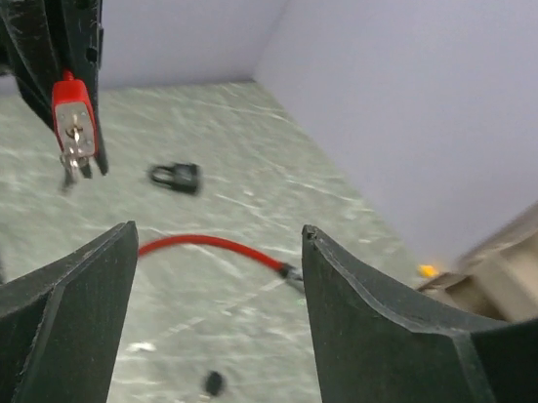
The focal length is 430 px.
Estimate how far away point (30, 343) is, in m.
0.072
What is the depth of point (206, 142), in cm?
86.6
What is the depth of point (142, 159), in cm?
76.7
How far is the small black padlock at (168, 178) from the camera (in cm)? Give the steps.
Real size: about 8.5 cm
Endpoints: (150, 178), (199, 178)
Size in the image = 199 - 150 = 49 px
Distance from the camera = focal length * real size / size in the image = 430 * 8.5 / 49 = 74.6 cm
